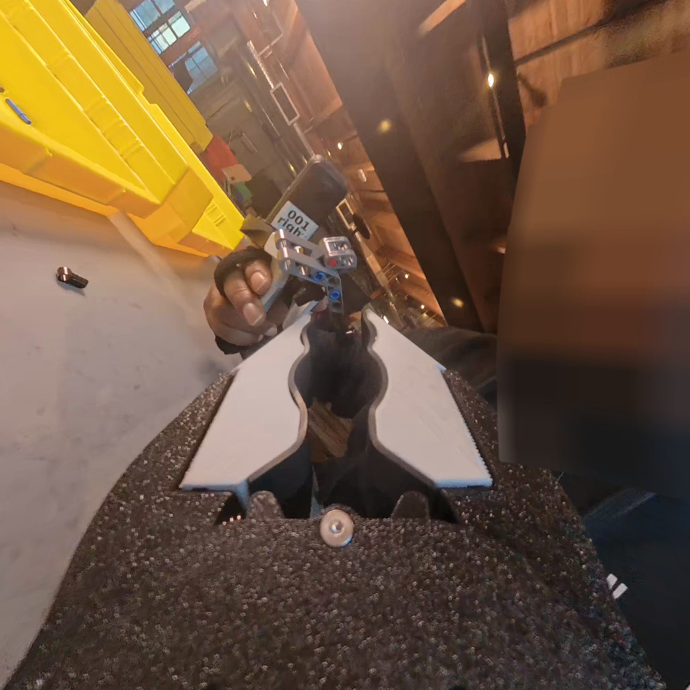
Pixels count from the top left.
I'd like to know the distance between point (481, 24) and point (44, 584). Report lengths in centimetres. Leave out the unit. 341.1
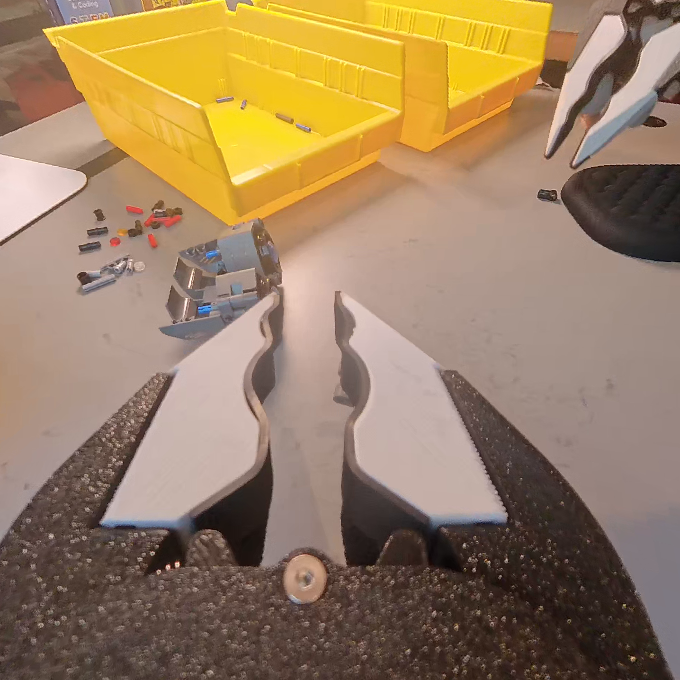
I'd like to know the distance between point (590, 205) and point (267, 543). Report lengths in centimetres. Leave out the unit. 36.1
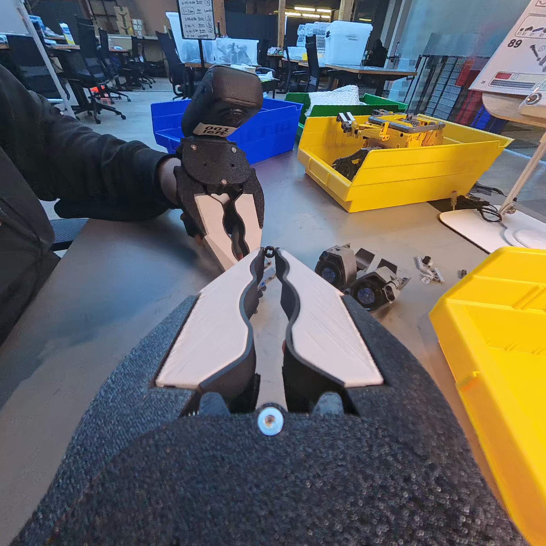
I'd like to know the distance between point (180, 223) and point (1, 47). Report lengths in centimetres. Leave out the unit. 358.3
